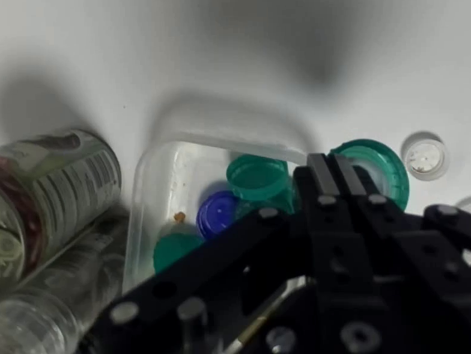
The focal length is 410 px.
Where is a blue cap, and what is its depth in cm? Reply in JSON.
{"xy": [215, 216], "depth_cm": 28.1}
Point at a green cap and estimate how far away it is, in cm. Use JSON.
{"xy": [255, 174], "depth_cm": 26.5}
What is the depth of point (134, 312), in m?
0.08
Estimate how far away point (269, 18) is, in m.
0.26
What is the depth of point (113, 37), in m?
0.28
